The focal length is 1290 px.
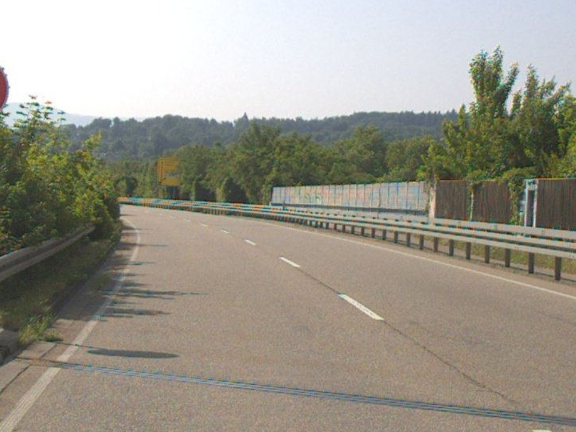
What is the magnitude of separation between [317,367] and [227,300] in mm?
7457

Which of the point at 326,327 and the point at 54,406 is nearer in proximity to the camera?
the point at 54,406

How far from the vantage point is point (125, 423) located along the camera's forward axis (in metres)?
8.99

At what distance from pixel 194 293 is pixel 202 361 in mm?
8555

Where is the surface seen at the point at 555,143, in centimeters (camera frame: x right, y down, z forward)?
(886, -229, 4307)

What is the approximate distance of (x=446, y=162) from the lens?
50.9m

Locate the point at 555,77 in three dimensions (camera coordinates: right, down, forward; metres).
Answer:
(9.03, -4.47, 43.87)

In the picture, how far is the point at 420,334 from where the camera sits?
15287 mm

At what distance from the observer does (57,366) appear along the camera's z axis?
12.1m

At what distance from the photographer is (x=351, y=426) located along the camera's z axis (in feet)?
29.7

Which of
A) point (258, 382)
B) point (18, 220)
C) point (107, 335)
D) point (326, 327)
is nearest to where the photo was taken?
point (258, 382)

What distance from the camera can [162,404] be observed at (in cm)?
983

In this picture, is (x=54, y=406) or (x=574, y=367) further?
(x=574, y=367)

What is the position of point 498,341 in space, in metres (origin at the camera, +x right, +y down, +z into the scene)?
(2.35, 1.33, 14.58)

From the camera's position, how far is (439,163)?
166 ft

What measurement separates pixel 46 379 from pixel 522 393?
4027mm

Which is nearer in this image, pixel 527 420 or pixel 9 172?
pixel 527 420

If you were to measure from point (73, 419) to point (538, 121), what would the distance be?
35.6 m

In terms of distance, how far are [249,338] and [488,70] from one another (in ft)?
135

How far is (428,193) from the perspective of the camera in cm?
5107

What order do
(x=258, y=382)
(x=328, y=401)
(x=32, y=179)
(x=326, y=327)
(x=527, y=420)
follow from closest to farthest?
(x=527, y=420) < (x=328, y=401) < (x=258, y=382) < (x=326, y=327) < (x=32, y=179)

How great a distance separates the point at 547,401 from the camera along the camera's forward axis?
10.4m

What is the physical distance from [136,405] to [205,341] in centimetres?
465
